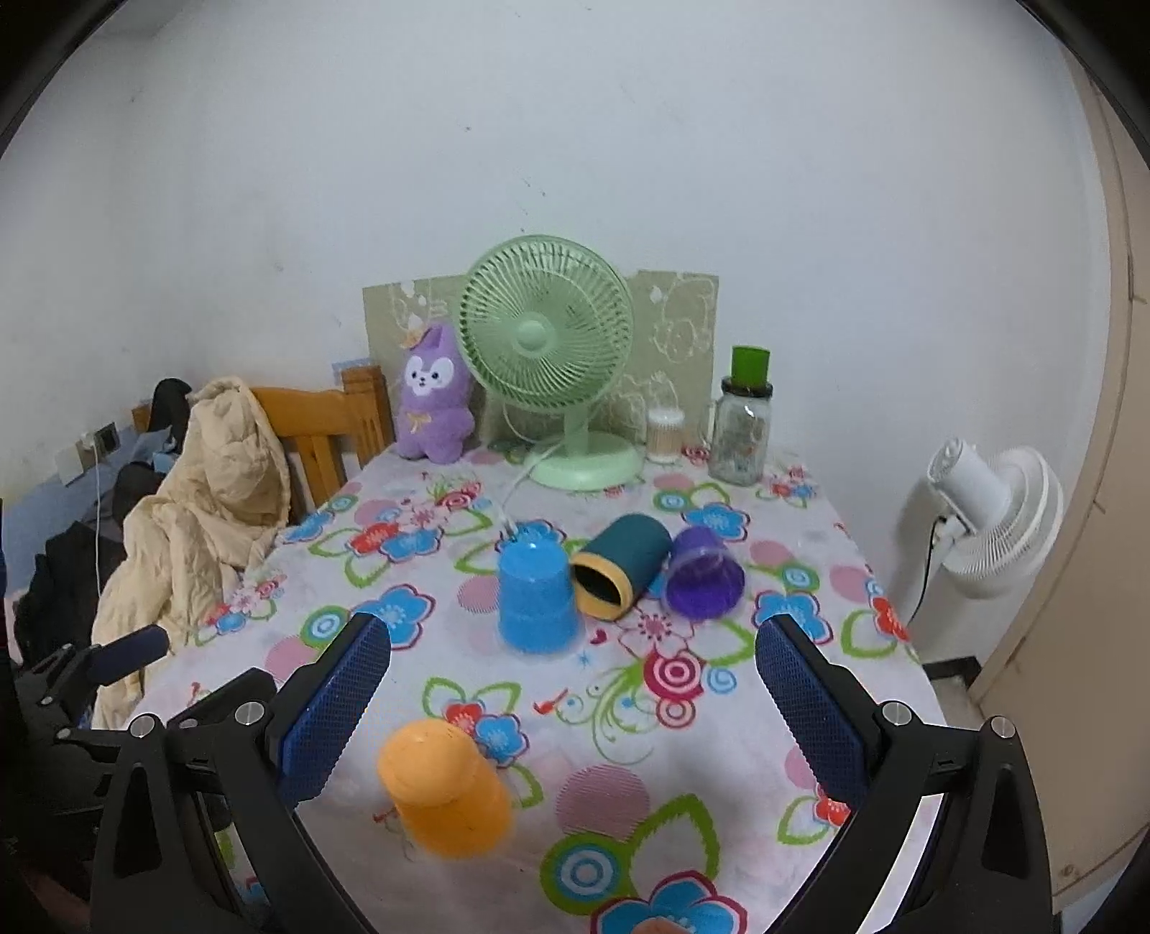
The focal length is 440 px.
If the blue cup at pixel (536,600) were moved halfway toward the beige jacket at pixel (202,496), would it then be right of the beige jacket at pixel (202,496) in the camera's view?
yes

Is there more horizontal room between the green lid at pixel (750,366) and the left edge of the photo than between it and the right edge?
yes

Answer true or false: the green lid at pixel (750,366) is to the right of the purple plush toy at pixel (432,396).
true

Suppose someone rolled the purple cup at pixel (703,583) directly at the orange cup at pixel (446,787). Would it head toward the left or right of the photo?
left

Reading the picture downward from its upper edge, which comes last, the blue cup at pixel (536,600) or the toothpick jar at pixel (665,435)?
the blue cup

A time-of-flight sensor at the camera times light round trips. Which gives the longer round trip: the blue cup at pixel (536,600) or the toothpick jar at pixel (665,435)?
the toothpick jar

